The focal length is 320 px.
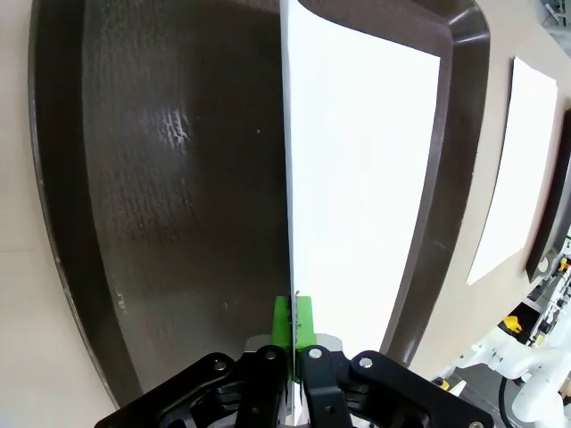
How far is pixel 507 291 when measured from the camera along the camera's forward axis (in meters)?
0.530

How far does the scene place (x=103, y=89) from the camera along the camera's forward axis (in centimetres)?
11.6

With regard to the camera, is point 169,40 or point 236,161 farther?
point 236,161

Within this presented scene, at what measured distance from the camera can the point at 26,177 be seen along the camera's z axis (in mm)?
115

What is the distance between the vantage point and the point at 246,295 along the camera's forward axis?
19.7cm

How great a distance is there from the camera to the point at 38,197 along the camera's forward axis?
0.398ft

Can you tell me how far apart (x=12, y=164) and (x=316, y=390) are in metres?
0.156

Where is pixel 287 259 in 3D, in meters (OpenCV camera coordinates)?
(0.002, 0.027, 0.201)

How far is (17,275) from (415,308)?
1.074 feet

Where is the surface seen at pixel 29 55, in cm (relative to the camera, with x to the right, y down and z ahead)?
(-9.4, -5.9, 8.1)

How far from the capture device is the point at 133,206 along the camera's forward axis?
142mm

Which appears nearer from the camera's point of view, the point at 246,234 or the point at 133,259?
the point at 133,259

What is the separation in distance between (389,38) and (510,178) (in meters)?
0.291

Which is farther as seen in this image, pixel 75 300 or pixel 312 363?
pixel 75 300

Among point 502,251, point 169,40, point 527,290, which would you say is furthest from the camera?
point 527,290

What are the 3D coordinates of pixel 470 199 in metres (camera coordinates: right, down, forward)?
(0.198, -0.017, 0.302)

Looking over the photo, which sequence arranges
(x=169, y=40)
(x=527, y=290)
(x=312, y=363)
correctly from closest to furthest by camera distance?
(x=312, y=363) < (x=169, y=40) < (x=527, y=290)

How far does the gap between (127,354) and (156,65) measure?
162 millimetres

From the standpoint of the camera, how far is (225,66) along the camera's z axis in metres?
0.139

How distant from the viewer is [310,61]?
0.498 ft

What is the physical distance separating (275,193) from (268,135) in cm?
3.4

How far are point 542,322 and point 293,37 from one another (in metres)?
2.714

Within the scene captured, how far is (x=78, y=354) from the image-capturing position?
0.522 feet
